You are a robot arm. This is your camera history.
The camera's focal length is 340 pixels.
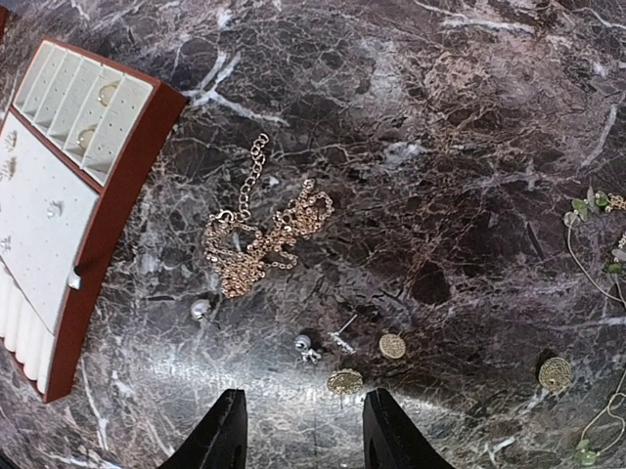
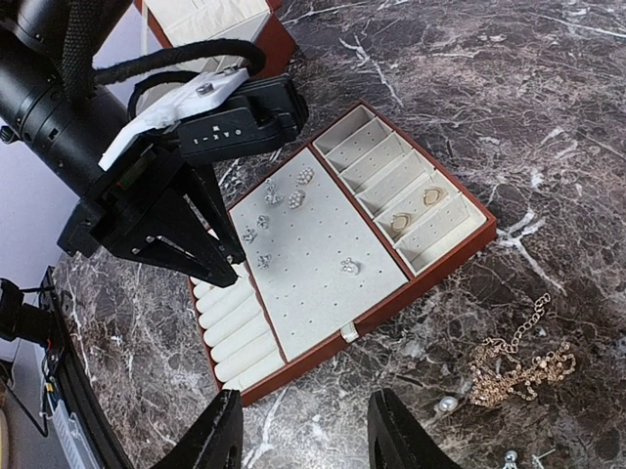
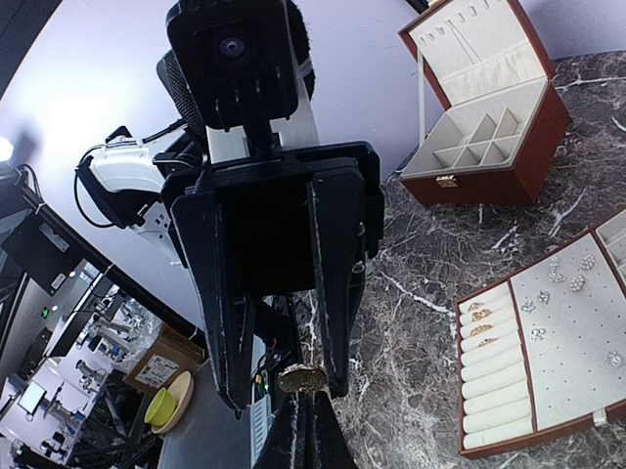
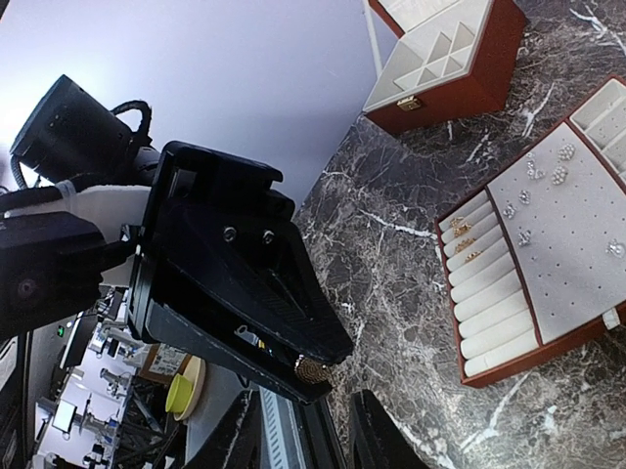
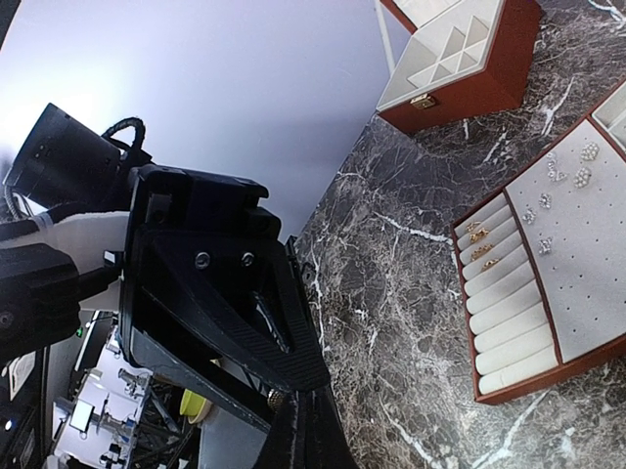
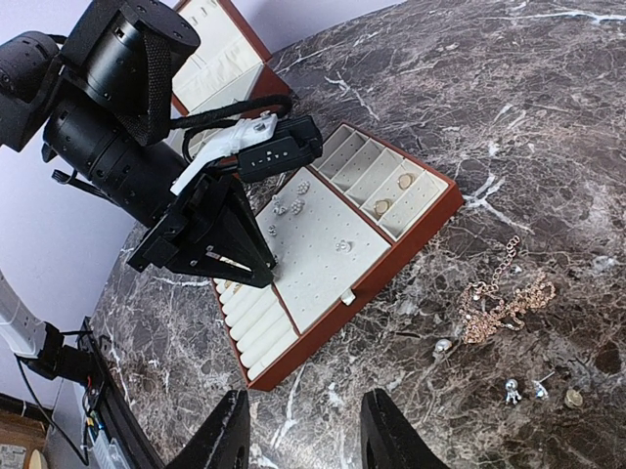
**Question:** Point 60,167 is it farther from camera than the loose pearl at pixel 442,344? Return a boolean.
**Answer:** True

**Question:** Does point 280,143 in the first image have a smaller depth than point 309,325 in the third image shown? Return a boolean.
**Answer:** True

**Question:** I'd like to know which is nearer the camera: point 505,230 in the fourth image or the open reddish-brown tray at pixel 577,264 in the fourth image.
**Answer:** The open reddish-brown tray at pixel 577,264 in the fourth image.

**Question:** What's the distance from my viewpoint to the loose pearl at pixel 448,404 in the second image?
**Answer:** 0.154 m.

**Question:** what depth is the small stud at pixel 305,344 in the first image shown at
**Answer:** 0.133 m.

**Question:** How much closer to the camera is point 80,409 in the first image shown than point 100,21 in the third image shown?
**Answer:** 0.412 m.

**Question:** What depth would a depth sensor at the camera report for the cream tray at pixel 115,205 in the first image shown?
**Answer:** 0.149 m.

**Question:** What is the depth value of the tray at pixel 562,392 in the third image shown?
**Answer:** 0.160 m.

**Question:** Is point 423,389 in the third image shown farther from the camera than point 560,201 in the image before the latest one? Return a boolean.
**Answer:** True

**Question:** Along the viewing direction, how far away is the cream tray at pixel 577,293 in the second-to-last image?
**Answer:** 0.142 m.

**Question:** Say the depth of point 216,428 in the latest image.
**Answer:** 0.070 m.

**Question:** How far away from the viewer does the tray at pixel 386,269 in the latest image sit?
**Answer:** 0.222 m.

